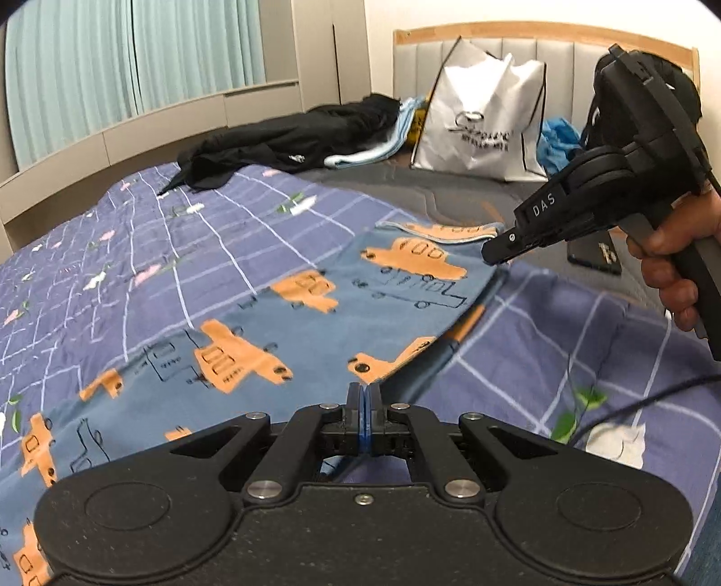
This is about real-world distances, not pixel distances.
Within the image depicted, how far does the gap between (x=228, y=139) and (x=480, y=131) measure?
70.6 centimetres

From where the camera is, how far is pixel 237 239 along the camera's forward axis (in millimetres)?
416

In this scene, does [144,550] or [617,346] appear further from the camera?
[617,346]

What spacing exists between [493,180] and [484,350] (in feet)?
1.993

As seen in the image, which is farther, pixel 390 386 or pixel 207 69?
pixel 207 69

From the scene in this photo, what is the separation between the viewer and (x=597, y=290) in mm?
225

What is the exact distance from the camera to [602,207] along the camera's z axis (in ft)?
0.498

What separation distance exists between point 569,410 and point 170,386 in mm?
264

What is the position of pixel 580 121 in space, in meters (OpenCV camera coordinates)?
(0.793, -0.703, 0.904)

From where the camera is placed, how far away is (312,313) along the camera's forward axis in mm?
261

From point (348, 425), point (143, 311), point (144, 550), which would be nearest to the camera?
point (144, 550)

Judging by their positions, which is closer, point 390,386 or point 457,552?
point 457,552

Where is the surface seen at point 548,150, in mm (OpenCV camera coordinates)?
(535, -472, 797)

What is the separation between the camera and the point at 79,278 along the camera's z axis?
0.421m

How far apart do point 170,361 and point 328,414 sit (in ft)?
0.606

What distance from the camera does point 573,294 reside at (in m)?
0.231

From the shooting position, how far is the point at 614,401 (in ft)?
0.531

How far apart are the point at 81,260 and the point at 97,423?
53.2 cm

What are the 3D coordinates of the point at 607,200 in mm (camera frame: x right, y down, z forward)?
(138, -63, 147)

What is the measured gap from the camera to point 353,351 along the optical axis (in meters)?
0.220

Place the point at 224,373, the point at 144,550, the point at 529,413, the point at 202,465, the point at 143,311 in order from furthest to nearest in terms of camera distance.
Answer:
the point at 143,311 → the point at 224,373 → the point at 529,413 → the point at 202,465 → the point at 144,550

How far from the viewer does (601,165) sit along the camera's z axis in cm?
13.5

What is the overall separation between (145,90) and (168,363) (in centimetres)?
220.6
